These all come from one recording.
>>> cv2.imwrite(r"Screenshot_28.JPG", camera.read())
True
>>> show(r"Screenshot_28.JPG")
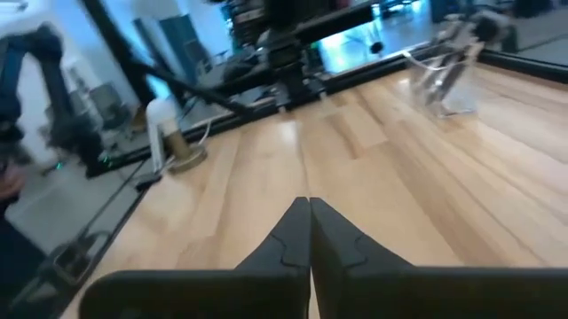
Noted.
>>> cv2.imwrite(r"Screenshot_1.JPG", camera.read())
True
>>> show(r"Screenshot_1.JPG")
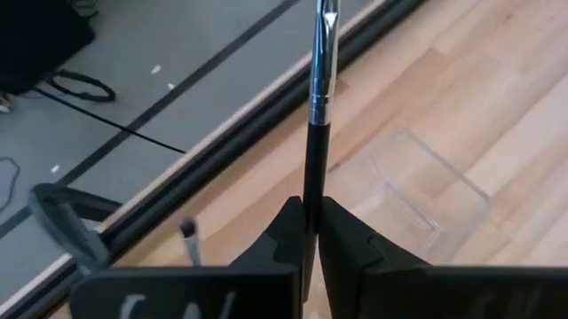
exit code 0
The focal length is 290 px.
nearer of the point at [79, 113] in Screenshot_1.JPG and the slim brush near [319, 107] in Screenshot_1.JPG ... the slim brush near [319, 107] in Screenshot_1.JPG
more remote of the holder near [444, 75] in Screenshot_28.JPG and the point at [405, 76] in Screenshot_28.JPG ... the point at [405, 76] in Screenshot_28.JPG
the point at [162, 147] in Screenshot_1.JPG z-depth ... 132.5 centimeters
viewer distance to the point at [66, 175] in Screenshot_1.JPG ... 138.1 centimeters
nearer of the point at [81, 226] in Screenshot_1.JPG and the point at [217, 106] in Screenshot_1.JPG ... the point at [81, 226] in Screenshot_1.JPG
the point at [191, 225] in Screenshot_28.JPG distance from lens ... 42.8 centimeters
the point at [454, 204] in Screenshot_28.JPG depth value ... 29.1 centimeters
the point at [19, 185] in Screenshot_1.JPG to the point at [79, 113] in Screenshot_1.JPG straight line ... 45.8 centimeters
